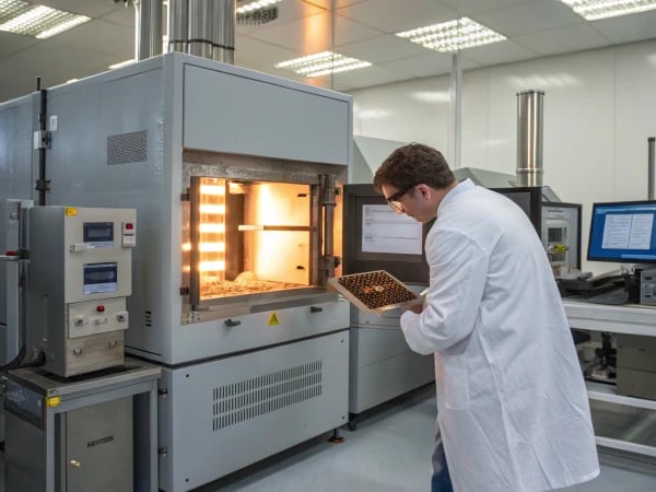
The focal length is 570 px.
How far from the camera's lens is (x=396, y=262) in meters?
2.75

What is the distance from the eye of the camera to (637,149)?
495 centimetres

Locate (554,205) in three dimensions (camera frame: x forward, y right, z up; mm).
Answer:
(3626, 1482, 268)

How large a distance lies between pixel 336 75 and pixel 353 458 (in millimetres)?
4859

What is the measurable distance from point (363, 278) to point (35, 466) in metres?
1.26

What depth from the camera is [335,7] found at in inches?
174

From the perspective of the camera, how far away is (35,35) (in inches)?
207

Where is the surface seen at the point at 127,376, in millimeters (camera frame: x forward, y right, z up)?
(2028, -691, -452)

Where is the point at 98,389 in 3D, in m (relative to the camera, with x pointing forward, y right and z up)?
(1.98, -0.77, -0.48)

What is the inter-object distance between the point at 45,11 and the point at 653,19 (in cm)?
485

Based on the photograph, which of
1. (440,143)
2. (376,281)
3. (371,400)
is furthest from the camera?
(440,143)

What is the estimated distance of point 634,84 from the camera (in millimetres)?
4962

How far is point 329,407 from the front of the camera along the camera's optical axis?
2.82m

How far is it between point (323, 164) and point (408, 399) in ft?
5.52

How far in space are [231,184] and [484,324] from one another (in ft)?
5.48

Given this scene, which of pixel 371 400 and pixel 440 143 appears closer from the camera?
pixel 371 400

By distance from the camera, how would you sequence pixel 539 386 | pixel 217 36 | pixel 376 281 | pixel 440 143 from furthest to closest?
pixel 440 143 > pixel 217 36 > pixel 376 281 > pixel 539 386

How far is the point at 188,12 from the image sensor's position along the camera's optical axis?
2526mm

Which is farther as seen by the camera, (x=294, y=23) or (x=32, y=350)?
(x=294, y=23)

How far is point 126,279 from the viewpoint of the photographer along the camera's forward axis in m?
2.07

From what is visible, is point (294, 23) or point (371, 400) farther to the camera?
point (294, 23)

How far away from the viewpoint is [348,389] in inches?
117

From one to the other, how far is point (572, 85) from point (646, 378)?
3.54 meters
